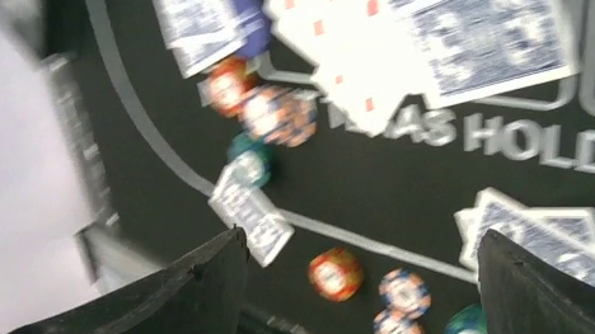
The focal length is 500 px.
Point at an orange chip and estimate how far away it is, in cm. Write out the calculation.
Pixel: (336, 273)
Opposite edges: (322, 254), (350, 296)
Size in pixels = √((350 − 322)² + (296 − 254)²) = 50 px
True size ≈ 4.1 cm
Depth = focal length × true size / size in pixels = 500 × 4.1 / 50 = 41.0 cm
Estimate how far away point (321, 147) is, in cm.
38.0
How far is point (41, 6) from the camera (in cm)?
48.5
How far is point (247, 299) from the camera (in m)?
0.538
